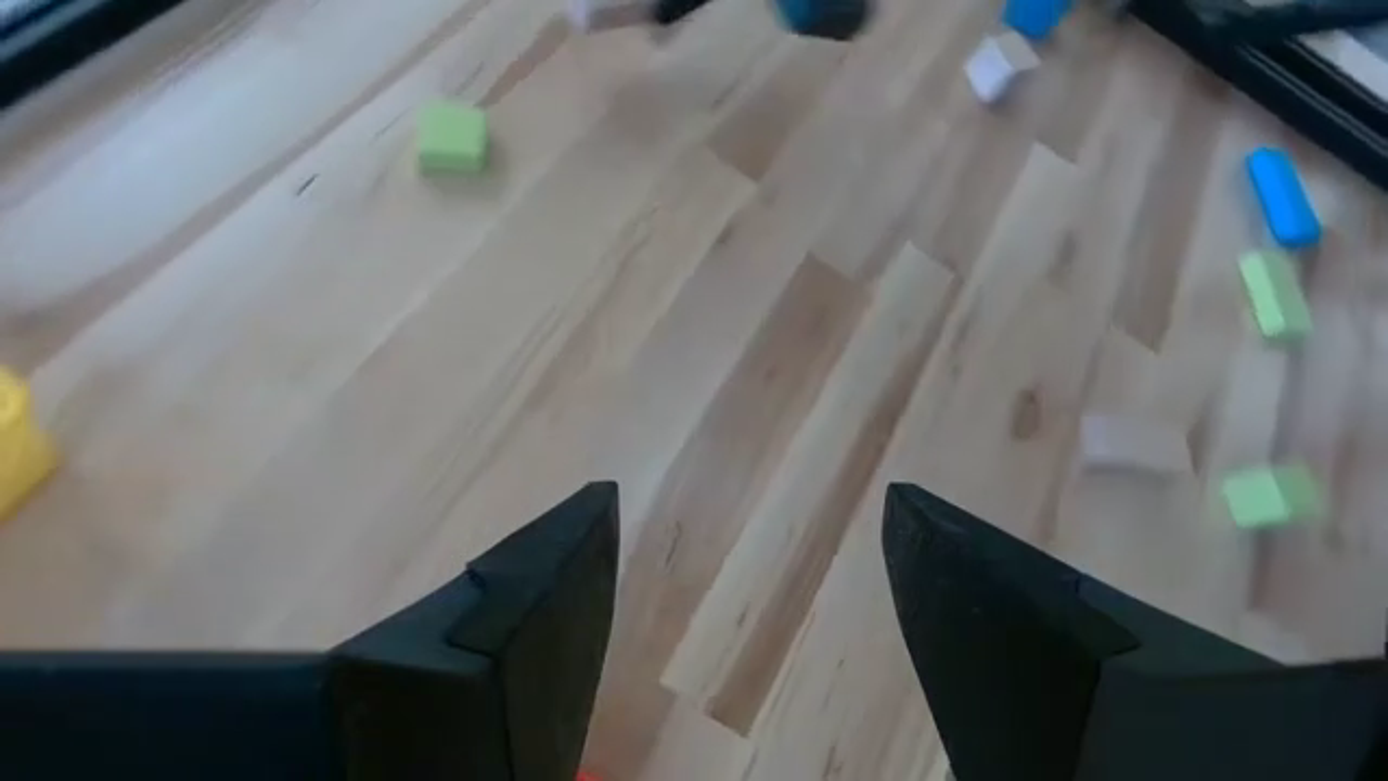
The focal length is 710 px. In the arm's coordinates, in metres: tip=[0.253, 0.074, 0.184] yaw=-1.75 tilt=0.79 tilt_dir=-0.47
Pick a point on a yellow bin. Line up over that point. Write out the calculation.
Yellow bin: pixel (27, 445)
Where the gripper would land: (592, 629)
Error right in the image ≈ -0.194 m
Error up in the image ≈ 0.050 m
Image right, in the arm's axes = (cos(yaw), sin(yaw)) = (cos(-1.75), sin(-1.75)) = (-0.178, -0.984)
Image up, in the arm's axes = (-sin(yaw), cos(yaw)) = (0.984, -0.178)
Move = error right × image right + error up × image up = -0.194 × (-0.178, -0.984) + 0.050 × (0.984, -0.178) = (0.084, 0.182) m
Goal = tip + move = (0.253, 0.074) + (0.084, 0.182) = (0.337, 0.256) m
Length of the move = √(0.084² + 0.182²) = 0.200 m
Lined up before the move (within 0.02 m)? 0.200 ≥ 0.02, so no
